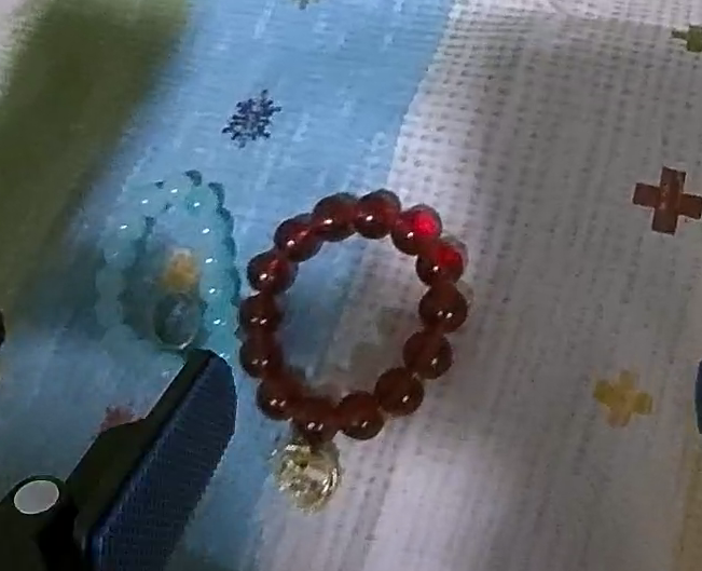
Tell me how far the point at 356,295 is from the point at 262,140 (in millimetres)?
66

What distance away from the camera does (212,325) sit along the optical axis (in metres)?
0.206

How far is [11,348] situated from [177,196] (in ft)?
0.281

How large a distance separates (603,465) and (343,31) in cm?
16.7

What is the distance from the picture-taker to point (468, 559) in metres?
0.163

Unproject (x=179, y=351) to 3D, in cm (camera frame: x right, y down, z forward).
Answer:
(-5.5, 2.2, 20.7)

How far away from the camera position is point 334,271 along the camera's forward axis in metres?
0.198

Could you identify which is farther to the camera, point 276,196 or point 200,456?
point 276,196

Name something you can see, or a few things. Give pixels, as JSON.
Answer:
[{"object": "red bracelet", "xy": [261, 327]}]

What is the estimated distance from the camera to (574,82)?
191 millimetres

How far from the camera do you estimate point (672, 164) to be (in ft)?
0.572

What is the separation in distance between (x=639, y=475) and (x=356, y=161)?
0.412 ft

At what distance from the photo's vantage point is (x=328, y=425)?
0.608ft

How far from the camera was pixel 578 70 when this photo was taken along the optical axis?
7.55 inches

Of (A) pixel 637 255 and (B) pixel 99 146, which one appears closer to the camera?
(A) pixel 637 255

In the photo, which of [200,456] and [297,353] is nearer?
[200,456]

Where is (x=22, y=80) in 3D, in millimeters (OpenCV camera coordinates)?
(-154, -86, 267)

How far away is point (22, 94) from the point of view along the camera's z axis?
0.865ft
